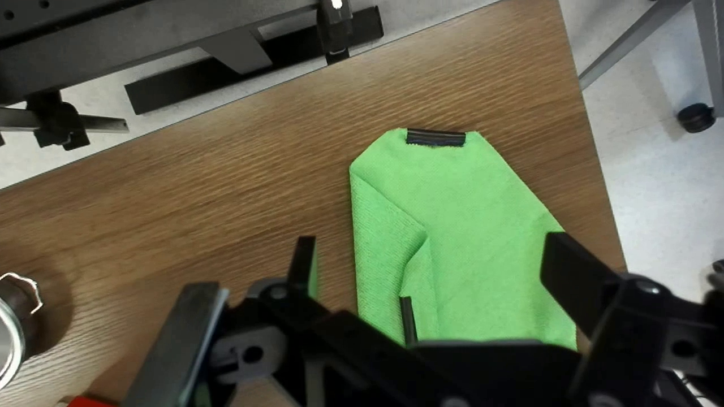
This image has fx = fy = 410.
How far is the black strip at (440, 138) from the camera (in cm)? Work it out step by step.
True size ~ 4.7 cm
Opposite edges: (407, 136), (464, 140)
Size in the image = sqrt((464 - 407)**2 + (140 - 136)**2) = 57 px
Depth = focal length * true size / size in the image = 410 * 4.7 / 57 = 33.8 cm
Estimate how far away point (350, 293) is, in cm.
37.2
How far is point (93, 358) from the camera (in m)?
0.360
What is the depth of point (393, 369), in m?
0.078
